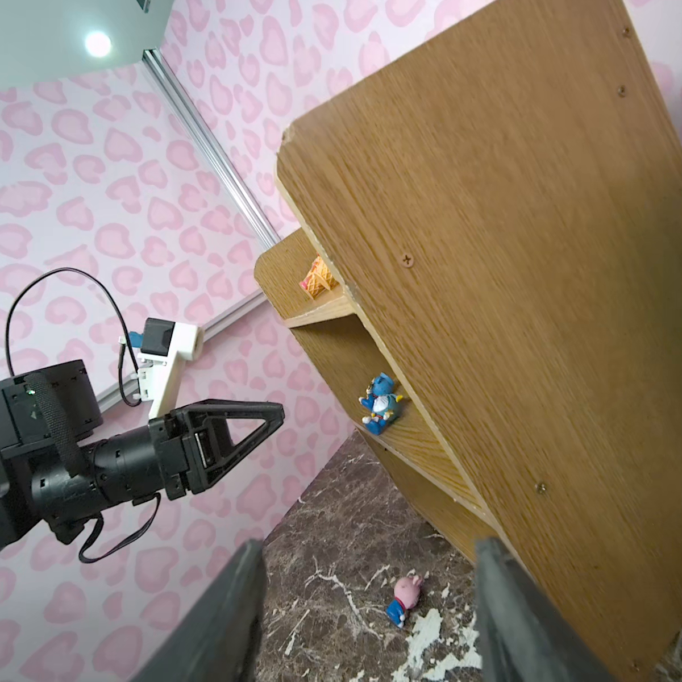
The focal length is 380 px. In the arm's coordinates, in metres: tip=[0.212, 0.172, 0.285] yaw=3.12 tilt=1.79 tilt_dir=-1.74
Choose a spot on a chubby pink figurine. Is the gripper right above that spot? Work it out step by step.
Chubby pink figurine: at (407, 588)
Where the gripper would land: below the image
Error right in the image ≈ -0.112 m
Error up in the image ≈ 0.285 m
Image right, in the arm's axes = (cos(yaw), sin(yaw)) = (cos(3.12), sin(3.12)) = (-1.000, 0.022)
Image up, in the arm's axes = (-sin(yaw), cos(yaw)) = (-0.022, -1.000)
Move = error right · image right + error up · image up = -0.112 · (-1.000, 0.022) + 0.285 · (-0.022, -1.000) = (0.106, -0.287) m
Target = tip + move = (0.212, 0.172) + (0.106, -0.287) = (0.318, -0.115) m
Length of the move = √(0.106² + (-0.287)²) = 0.306 m
Lined up (within 0.02 m)? 0.306 ≥ 0.02, so no
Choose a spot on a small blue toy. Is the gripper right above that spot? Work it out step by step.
Small blue toy: at (381, 401)
Where the gripper would land: below the image
Error right in the image ≈ -0.035 m
Error up in the image ≈ 0.341 m
Image right, in the arm's axes = (cos(yaw), sin(yaw)) = (cos(3.12), sin(3.12)) = (-1.000, 0.022)
Image up, in the arm's axes = (-sin(yaw), cos(yaw)) = (-0.022, -1.000)
Move = error right · image right + error up · image up = -0.035 · (-1.000, 0.022) + 0.341 · (-0.022, -1.000) = (0.027, -0.342) m
Target = tip + move = (0.212, 0.172) + (0.027, -0.342) = (0.239, -0.170) m
Length of the move = √(0.027² + (-0.342)²) = 0.343 m
Lined up (within 0.02 m)? 0.343 ≥ 0.02, so no
